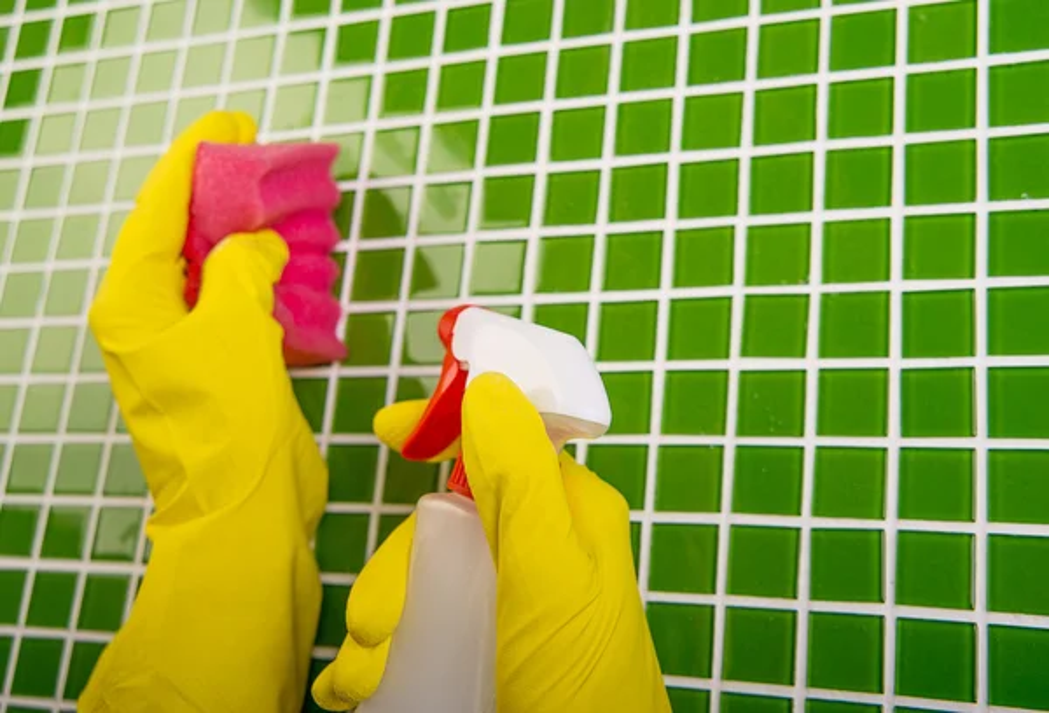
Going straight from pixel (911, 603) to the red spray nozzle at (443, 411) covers 16.8 centimetres.
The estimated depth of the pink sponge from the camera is 62.0 centimetres.
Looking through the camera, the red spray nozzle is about 55.0 centimetres away.
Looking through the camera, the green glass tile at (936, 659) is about 56.2 centimetres away.
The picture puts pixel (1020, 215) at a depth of 58.3 centimetres.
